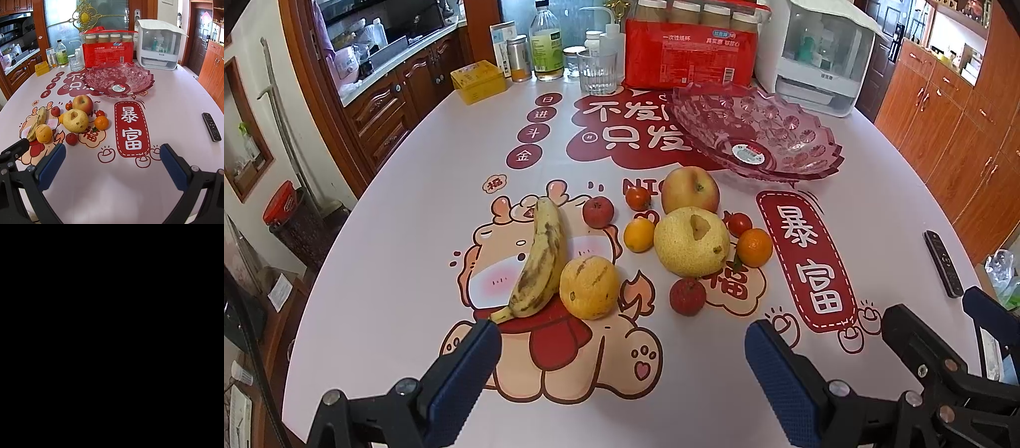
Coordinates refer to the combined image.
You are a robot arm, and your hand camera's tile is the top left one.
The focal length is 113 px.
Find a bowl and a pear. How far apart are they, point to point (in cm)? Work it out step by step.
Bowl: pixel (118, 81), depth ≈ 50.8 cm
Pear: pixel (75, 120), depth ≈ 27.8 cm
Difference across the image ≈ 20.7 cm
Depth difference = 50.8 − 27.8 = 23.0 cm
Straight-line distance = √(difference across the image² + depth difference²) = √(20.7² + 23.0²) = 30.9 cm
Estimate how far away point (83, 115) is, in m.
0.293
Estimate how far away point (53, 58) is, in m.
0.652
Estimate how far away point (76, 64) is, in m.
0.601
